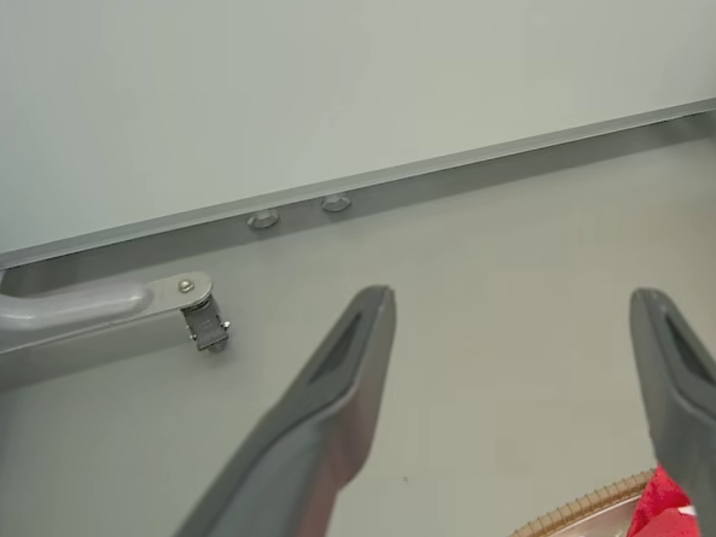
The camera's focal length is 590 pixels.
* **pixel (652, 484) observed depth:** 315 millimeters
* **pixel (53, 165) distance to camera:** 667 millimeters
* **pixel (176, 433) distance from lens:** 617 millimeters
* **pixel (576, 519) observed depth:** 334 millimeters
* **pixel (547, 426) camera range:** 534 millimeters
